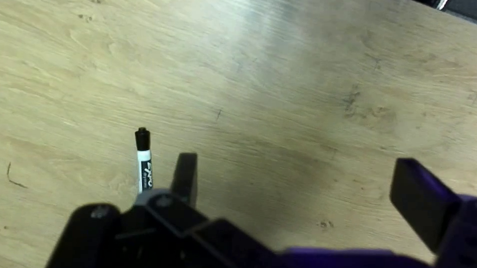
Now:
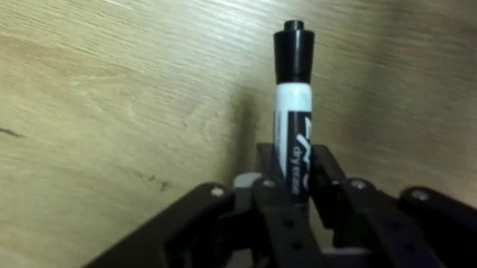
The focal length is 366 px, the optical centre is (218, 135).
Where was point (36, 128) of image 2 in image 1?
[33, 183]
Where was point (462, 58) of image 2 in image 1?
[257, 157]
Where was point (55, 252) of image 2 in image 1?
[45, 245]
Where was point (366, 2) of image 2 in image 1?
[202, 126]
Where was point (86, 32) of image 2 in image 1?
[55, 137]
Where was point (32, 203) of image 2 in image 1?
[32, 220]
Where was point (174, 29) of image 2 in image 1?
[100, 137]
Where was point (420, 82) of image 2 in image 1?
[234, 169]
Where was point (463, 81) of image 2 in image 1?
[258, 169]
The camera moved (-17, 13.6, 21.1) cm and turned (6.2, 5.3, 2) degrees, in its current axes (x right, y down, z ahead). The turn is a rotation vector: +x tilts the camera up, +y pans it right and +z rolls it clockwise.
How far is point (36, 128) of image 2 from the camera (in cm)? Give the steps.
Same point in image 1: (33, 183)
Lens distortion: small
With the camera's turn undone = (33, 183) rotated by (-6.2, -5.3, -2) degrees = (-14, 235)
Parallax in y = 235 − 128 = 107 px
Pixels from centre = 235 − 135 = 100 px
Depth = (focal length × move down − pixels from centre × move ahead) / parallax = (366 × 13.6 − 100 × 21.1) / 107 = (4977.6 − 2110) / 107 = 2867.6 / 107 = 26.8 cm
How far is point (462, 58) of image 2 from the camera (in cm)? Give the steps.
Same point in image 1: (257, 157)
Lens distortion: small
With the camera's turn undone = (257, 157) rotated by (-6.2, -5.3, -2) degrees = (225, 196)
Parallax in x = 225 − 462 = -237 px
Pixels from centre = 225 − 218 = 7 px
Depth = (focal length × move right − pixels from centre × move ahead) / parallax = (366 × (-17) − 7 × 21.1) / (-237) = (-6222 − 147.7) / (-237) = -6369.7 / (-237) = 26.9 cm
